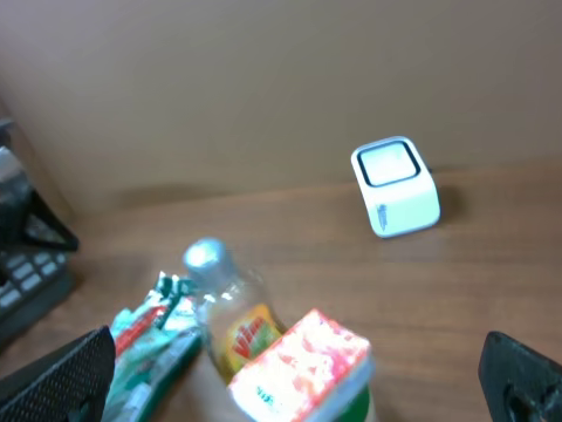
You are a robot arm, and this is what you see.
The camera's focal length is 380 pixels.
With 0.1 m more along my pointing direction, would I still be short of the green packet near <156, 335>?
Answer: Yes.
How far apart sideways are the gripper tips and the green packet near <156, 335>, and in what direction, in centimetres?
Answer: 15.3 cm left or so.
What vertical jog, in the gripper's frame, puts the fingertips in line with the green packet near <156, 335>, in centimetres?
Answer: Shift 22.0 cm down.
